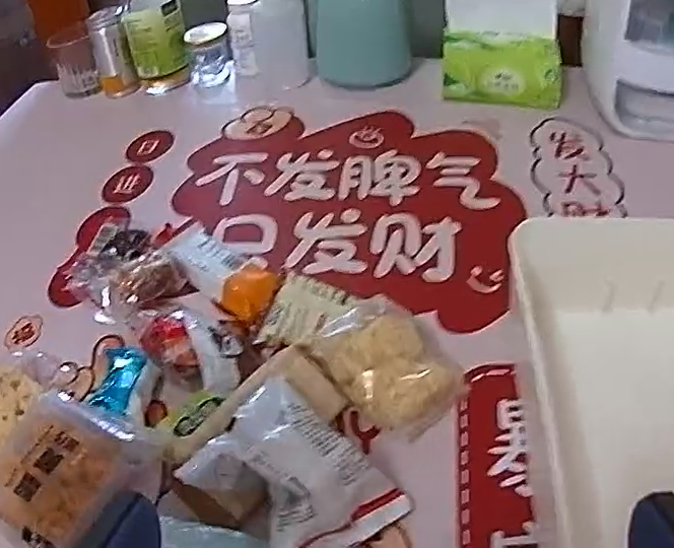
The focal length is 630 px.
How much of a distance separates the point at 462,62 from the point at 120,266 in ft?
1.323

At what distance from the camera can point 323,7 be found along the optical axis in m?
0.644

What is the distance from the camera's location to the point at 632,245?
0.388m

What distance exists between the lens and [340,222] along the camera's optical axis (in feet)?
1.736

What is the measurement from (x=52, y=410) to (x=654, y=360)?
0.414 m

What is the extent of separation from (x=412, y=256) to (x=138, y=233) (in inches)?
9.22

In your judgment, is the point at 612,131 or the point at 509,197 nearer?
the point at 509,197

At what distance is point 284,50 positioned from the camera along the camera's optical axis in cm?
69.1

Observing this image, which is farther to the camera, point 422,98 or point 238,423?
point 422,98

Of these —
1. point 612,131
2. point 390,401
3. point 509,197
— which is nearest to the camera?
point 390,401

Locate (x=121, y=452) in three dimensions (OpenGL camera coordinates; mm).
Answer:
(-132, -105, -349)

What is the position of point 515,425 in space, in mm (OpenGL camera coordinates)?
(113, -97, -377)

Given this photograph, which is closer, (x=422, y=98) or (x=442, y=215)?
(x=442, y=215)

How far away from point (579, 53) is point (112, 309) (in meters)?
0.604

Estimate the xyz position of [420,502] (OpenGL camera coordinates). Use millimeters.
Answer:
(48, -135, -347)

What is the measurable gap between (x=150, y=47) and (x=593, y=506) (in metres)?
0.674

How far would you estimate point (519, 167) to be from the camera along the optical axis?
1.864 feet

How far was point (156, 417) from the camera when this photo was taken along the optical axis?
406 mm

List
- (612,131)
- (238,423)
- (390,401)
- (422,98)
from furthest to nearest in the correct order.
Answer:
(422,98)
(612,131)
(390,401)
(238,423)

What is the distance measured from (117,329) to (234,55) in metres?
0.403

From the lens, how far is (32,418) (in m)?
0.367

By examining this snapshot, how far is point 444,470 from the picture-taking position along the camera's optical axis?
36.1cm

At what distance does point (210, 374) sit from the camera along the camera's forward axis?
1.280ft
